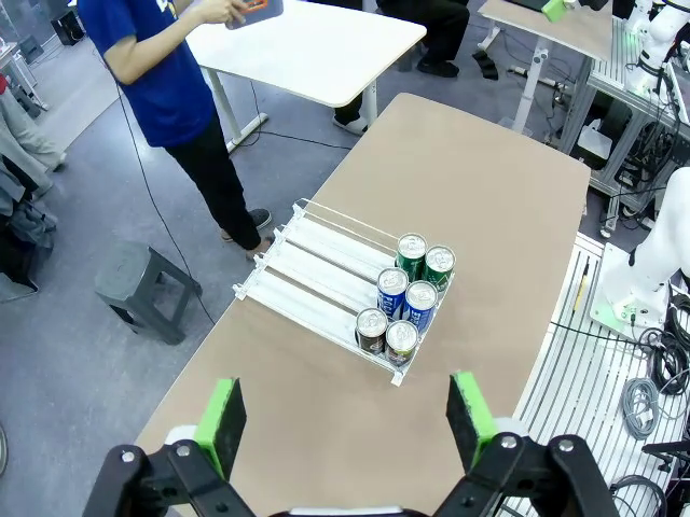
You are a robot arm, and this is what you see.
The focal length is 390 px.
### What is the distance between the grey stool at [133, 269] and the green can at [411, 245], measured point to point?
That's roughly 122.1 centimetres.

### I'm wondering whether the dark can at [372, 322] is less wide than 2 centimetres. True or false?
false

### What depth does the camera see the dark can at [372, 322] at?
Roughly 61.4 centimetres from the viewpoint.

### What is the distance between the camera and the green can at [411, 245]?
Estimated at 65.8 centimetres.

